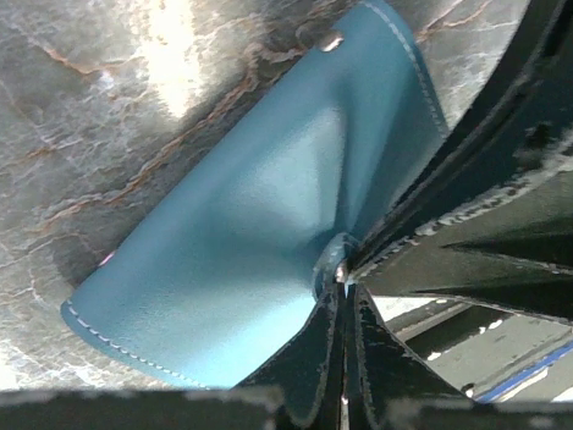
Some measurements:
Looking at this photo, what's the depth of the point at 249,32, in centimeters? It's about 12.7 cm away.
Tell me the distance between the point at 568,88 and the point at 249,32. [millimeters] Approximately 75 mm.
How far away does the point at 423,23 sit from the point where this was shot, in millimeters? I'd say 149 mm.
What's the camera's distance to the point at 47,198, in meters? 0.124 m.
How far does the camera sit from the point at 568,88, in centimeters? Approximately 7.9 cm.
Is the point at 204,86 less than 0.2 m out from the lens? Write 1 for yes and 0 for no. 1
